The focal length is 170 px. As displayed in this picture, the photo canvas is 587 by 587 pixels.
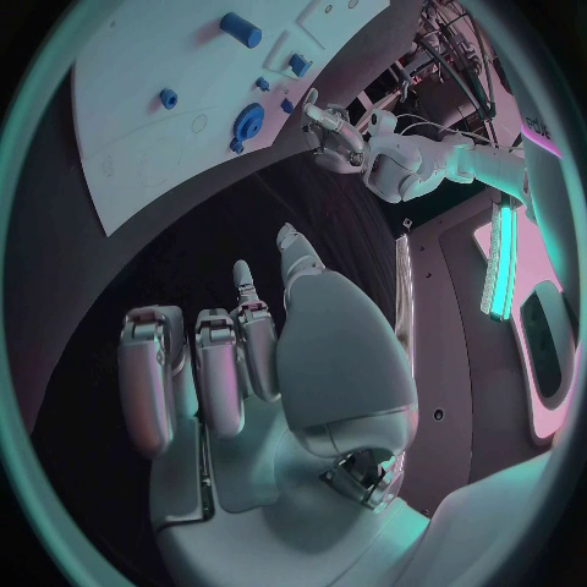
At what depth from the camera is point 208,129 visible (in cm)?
16.8

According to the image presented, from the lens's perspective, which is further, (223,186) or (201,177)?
(223,186)

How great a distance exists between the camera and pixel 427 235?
206.4 centimetres

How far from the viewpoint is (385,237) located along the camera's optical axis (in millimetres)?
2196

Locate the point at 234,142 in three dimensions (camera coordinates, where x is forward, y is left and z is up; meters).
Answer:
(0.232, 0.095, 0.209)

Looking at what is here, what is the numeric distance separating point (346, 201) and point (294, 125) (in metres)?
1.366

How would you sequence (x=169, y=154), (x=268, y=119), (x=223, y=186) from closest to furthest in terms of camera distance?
(x=169, y=154)
(x=268, y=119)
(x=223, y=186)

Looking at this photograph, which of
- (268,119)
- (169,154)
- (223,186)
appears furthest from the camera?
(223,186)

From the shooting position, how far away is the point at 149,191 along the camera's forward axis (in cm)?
15.8

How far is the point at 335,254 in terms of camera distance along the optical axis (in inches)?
44.81

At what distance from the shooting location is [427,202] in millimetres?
2177

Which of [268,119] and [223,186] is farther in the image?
[223,186]

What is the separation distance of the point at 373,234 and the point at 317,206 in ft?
3.615

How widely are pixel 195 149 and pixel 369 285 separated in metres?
1.508

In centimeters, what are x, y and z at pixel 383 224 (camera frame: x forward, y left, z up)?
(232.7, -151.9, 88.8)

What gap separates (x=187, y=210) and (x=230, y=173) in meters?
0.124

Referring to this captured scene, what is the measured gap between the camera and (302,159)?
117.6 centimetres

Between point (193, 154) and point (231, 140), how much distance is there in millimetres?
80

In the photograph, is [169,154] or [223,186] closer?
[169,154]

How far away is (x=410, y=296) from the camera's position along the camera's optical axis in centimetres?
165.2

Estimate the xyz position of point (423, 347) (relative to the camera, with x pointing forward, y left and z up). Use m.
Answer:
(1.192, -1.237, -0.404)

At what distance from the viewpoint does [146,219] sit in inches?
7.71

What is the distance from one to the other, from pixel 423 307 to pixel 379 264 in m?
0.630
